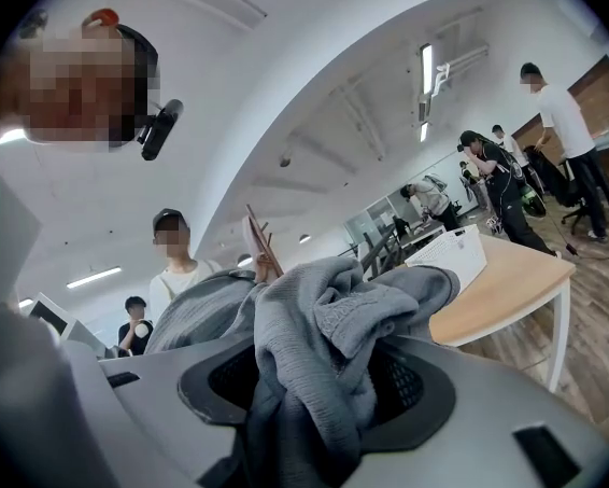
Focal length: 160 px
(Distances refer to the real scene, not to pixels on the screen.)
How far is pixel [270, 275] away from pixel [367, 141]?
459 centimeters
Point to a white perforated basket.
[452, 258]
